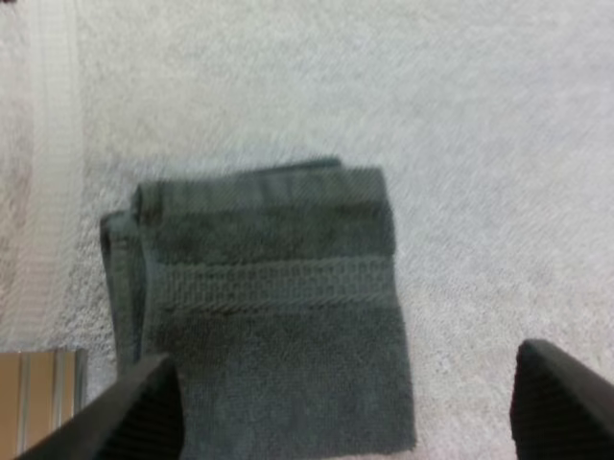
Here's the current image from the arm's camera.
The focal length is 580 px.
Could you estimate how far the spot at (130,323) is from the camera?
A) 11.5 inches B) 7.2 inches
A
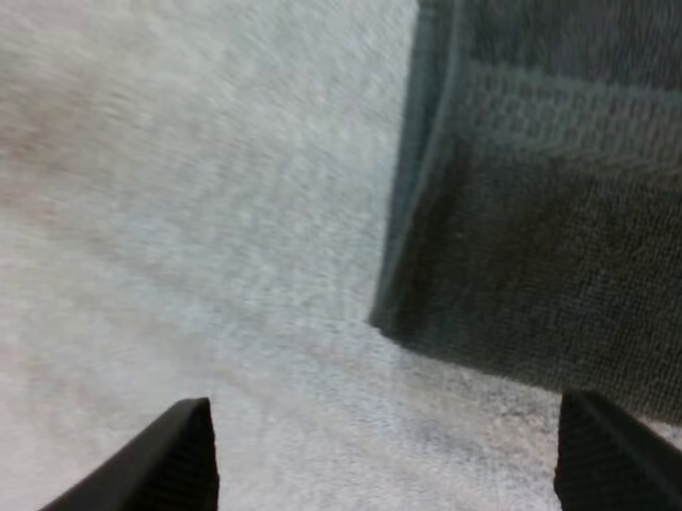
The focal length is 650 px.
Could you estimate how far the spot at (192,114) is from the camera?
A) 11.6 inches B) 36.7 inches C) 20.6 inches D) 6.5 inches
A
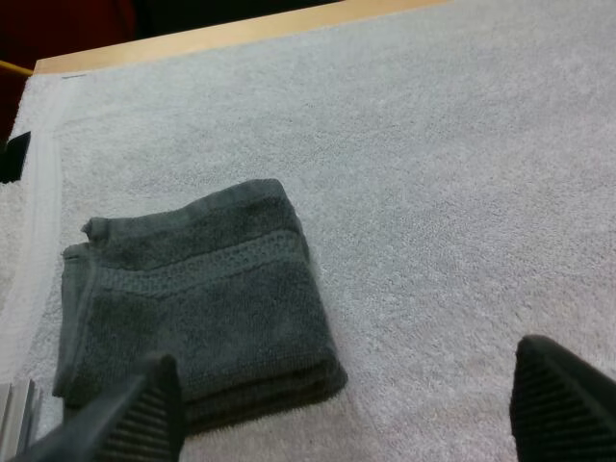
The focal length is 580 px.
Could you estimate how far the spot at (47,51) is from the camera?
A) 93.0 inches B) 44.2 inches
B
